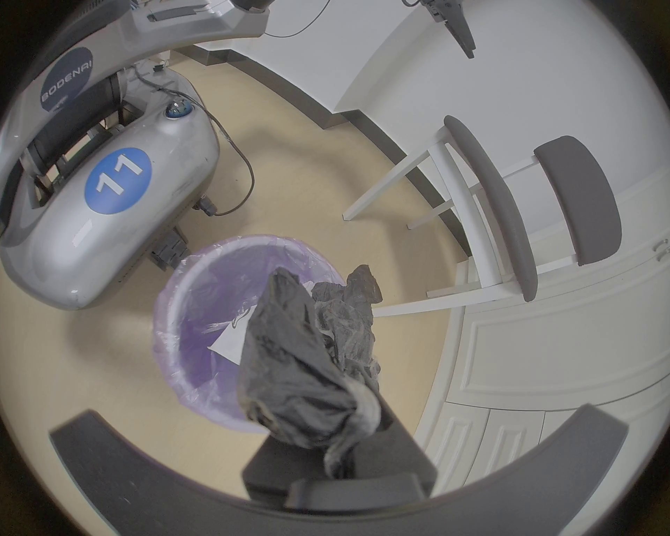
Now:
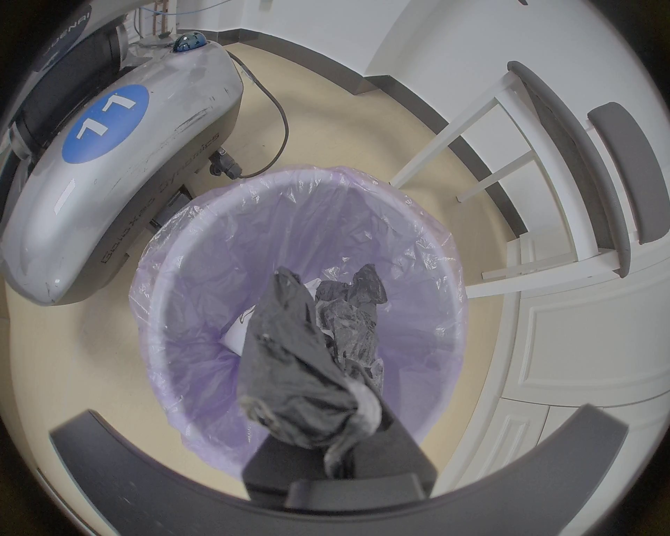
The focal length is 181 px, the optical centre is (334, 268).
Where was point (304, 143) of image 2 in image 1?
[271, 179]
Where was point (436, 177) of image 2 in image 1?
[389, 207]
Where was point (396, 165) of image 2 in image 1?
[351, 199]
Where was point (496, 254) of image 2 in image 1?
[443, 274]
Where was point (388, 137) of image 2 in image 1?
[348, 172]
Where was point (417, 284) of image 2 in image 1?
hidden
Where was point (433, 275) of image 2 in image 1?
hidden
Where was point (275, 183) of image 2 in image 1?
[237, 248]
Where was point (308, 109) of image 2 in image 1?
[279, 145]
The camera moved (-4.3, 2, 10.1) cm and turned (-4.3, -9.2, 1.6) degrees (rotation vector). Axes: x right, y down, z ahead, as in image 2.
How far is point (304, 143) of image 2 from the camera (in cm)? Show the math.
Same point in image 1: (271, 179)
Lens distortion: too large to triangulate
Depth ≈ 42.6 cm
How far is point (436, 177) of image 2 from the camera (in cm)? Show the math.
Same point in image 1: (389, 207)
Lens distortion: too large to triangulate
Depth ≈ 62.8 cm
